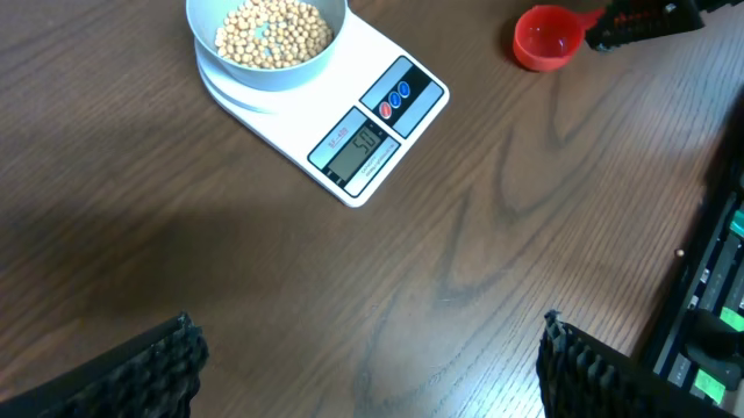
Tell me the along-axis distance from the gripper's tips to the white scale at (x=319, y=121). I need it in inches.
Close to 10.2 in.
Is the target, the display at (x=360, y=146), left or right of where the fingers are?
Left, as far as I can tell.
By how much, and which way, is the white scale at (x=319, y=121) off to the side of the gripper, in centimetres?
From here, 4.8 cm to the left.
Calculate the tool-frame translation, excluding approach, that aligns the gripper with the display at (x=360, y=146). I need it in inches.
Move the gripper 0.5 in to the left and 1.0 in down.
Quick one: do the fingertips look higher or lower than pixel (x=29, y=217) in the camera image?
The fingertips are lower in the camera image.
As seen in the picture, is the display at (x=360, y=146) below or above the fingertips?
In the picture, the display at (x=360, y=146) is above the fingertips.
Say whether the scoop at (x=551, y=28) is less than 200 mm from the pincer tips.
No
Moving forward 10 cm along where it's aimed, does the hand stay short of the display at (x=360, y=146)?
Yes
